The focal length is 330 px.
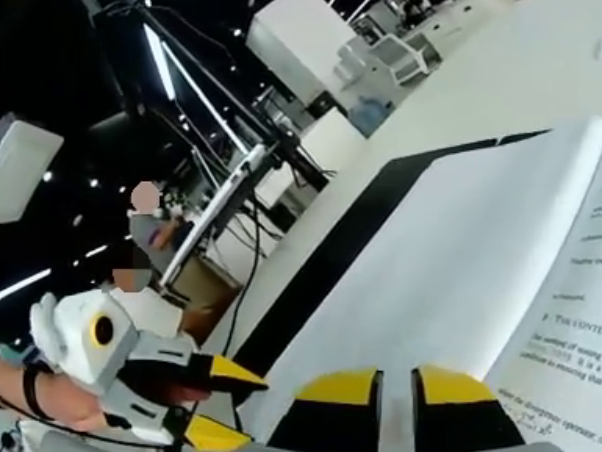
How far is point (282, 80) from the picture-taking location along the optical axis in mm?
4643

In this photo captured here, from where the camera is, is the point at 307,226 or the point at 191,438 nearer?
the point at 191,438

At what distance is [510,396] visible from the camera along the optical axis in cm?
8.2

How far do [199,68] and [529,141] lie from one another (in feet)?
1.575

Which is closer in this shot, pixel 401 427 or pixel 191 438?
pixel 401 427

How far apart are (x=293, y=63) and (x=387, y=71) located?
1.549 m

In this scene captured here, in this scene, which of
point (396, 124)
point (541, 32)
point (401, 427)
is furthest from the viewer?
point (396, 124)

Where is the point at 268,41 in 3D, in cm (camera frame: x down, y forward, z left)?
(-254.3, 412.3, 60.4)

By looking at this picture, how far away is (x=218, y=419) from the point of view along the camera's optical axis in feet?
0.922

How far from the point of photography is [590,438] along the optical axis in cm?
4.9

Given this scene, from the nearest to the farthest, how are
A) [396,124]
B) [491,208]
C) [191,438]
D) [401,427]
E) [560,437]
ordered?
[560,437], [401,427], [491,208], [191,438], [396,124]

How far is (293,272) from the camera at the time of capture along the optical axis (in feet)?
1.274

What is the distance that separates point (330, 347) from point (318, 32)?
4676 mm

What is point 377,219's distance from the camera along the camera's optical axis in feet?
0.977

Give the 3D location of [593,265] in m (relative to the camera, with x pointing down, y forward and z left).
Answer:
(0.015, 0.082, -0.102)

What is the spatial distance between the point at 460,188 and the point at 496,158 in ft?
0.113

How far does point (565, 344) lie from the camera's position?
7.6cm

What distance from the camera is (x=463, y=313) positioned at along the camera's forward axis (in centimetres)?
12.9

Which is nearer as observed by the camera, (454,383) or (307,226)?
(454,383)

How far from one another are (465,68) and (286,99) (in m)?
4.683

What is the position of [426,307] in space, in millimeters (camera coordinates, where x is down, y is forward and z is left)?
(42, 156, -62)

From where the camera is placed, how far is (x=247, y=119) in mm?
541

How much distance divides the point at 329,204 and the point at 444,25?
2.490 meters
